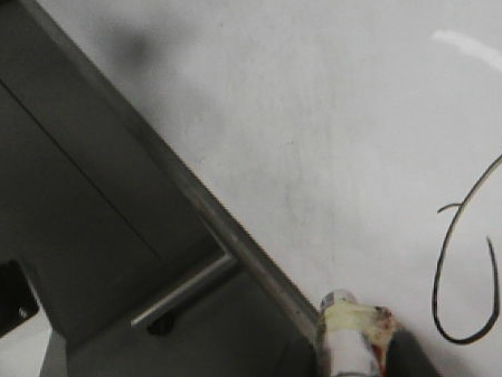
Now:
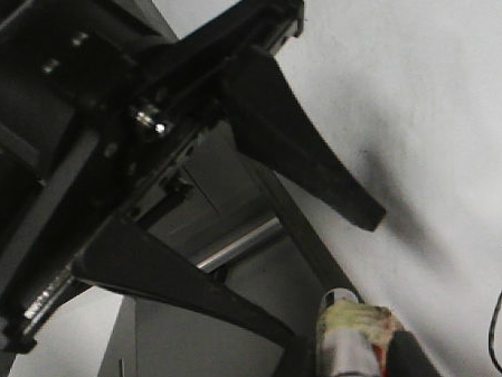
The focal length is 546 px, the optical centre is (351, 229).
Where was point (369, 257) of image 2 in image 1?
[306, 249]
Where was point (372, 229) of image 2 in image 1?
moved
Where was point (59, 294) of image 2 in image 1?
moved
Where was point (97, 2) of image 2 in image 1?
moved
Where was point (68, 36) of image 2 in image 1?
out of view
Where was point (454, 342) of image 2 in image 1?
[399, 320]
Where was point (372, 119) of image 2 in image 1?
[296, 107]
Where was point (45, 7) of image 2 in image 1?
out of view
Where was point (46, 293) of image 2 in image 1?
moved
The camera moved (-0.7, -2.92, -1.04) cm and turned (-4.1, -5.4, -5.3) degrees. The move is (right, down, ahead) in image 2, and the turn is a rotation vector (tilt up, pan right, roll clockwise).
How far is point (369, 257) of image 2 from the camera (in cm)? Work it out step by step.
In image 1: (306, 249)
Lens distortion: small
Corrected for the turn = (306, 249) rotated by (4.1, 5.4, 5.3) degrees = (358, 208)
Disparity in y = 208 - 257 = -49 px
Pixels from centre = 208 - 229 = -21 px
Depth = (focal length × move down - pixels from centre × move ahead) / disparity = (546 × (-2.92) - (-21) × (-1.04)) / (-49) = (-1594.32 - 21.84) / (-49) = -1616.16 / (-49) = 33.0 cm
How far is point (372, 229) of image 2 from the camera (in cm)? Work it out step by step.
In image 1: it moved, so can't triangulate
Estimated depth ≈ 20.4 cm
